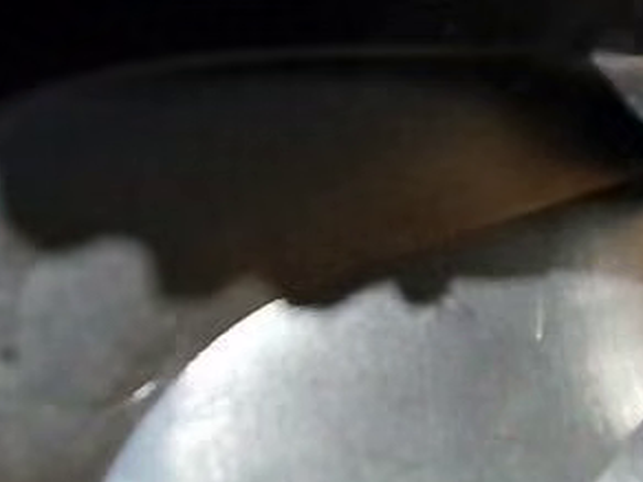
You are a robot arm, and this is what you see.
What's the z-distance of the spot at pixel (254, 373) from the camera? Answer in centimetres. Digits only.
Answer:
8.4
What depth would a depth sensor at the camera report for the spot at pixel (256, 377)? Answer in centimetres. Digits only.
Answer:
8.4
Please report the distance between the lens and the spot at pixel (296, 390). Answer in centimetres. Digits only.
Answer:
8.5
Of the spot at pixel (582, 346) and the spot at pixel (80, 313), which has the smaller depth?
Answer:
spot at pixel (80, 313)
